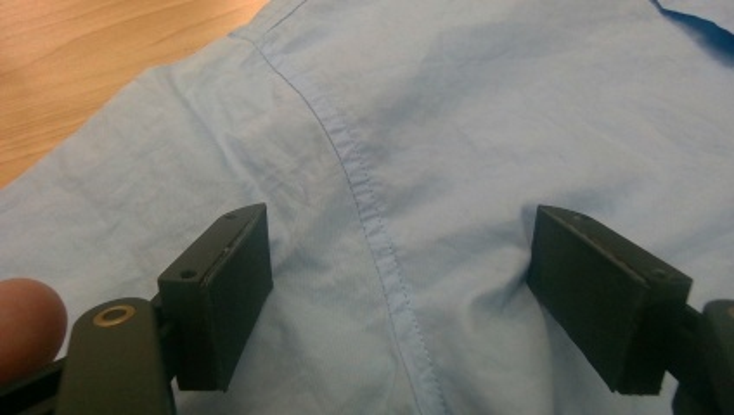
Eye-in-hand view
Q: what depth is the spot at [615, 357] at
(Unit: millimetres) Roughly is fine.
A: 68 millimetres
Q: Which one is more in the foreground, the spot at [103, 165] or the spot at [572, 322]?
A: the spot at [572, 322]
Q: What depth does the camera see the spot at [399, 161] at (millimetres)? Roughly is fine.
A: 106 millimetres
